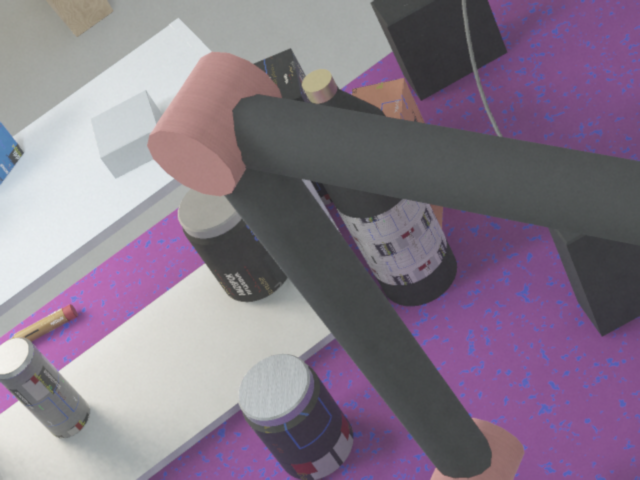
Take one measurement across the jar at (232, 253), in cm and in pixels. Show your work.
True span ≈ 14.9 cm
Edge pixels: (186, 194), (265, 296)
Span in the image = √((265 − 186)² + (296 − 194)²) = 129 px
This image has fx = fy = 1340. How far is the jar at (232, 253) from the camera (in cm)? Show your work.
Depth = focal length × true span ÷ span in the image = 1340 × 14.9 ÷ 129 = 154.8 cm
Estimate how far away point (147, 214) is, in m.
3.14
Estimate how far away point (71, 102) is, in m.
1.39
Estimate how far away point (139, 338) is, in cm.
157.4
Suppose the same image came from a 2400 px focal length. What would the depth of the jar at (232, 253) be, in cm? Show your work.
Depth = focal length × true span ÷ span in the image = 2400 × 14.9 ÷ 129 = 277.2 cm
